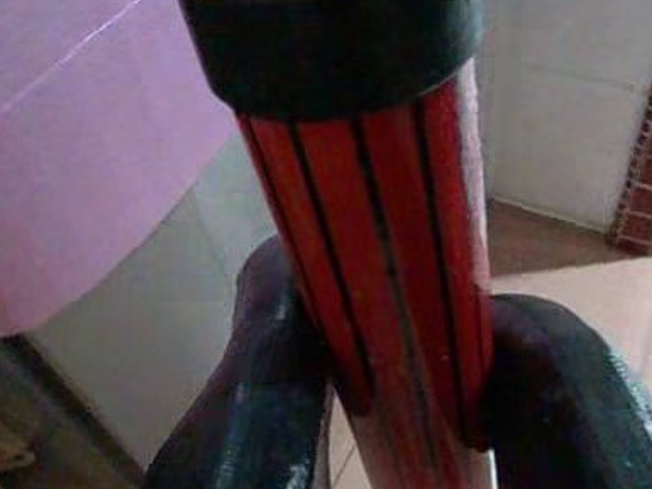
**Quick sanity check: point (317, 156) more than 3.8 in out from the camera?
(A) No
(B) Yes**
A

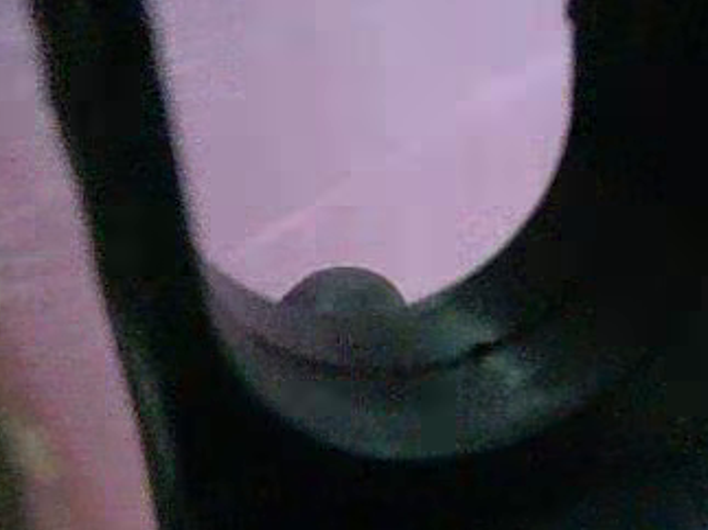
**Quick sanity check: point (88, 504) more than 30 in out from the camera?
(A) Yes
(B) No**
B

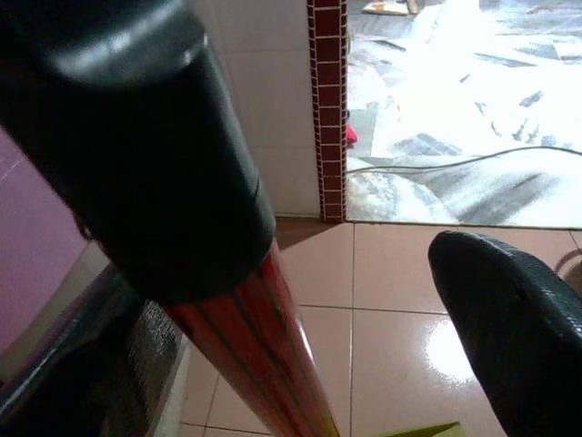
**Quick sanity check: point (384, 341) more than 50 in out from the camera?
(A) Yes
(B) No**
B

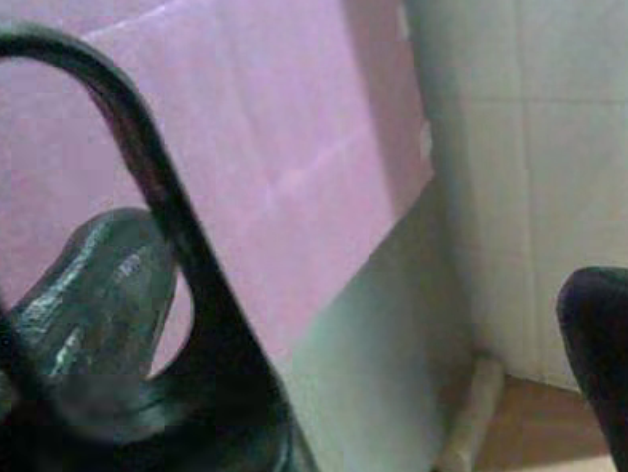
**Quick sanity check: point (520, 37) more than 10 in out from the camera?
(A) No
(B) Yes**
B

